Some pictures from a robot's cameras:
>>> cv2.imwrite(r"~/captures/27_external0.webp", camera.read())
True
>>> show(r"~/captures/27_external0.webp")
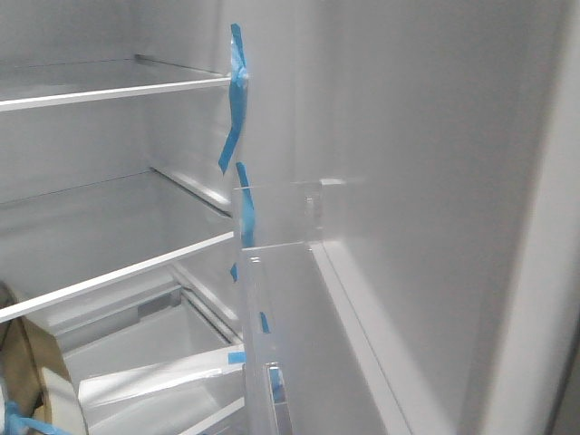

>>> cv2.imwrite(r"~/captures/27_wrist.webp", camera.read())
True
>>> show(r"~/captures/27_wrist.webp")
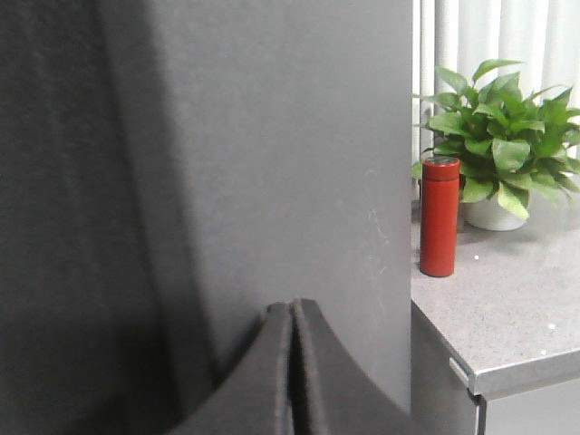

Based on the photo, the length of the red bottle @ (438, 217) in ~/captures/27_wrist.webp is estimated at 22.6 centimeters.
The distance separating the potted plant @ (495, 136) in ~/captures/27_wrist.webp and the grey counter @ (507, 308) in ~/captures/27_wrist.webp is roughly 34.2 centimeters.
